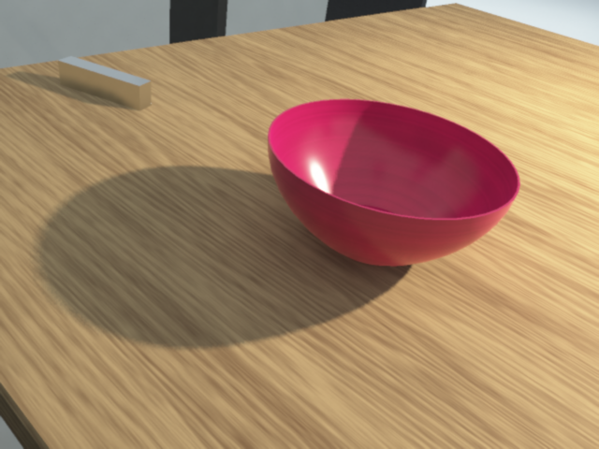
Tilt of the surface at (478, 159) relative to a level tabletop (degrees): 75
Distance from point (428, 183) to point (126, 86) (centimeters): 27.2
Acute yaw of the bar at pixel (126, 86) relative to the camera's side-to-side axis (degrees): 23
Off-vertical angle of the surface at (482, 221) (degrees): 5
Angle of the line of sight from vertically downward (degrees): 56
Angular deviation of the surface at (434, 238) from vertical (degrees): 15
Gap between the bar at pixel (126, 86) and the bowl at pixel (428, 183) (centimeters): 17.1
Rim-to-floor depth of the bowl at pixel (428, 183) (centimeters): 6.4
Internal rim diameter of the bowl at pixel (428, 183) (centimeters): 15.2
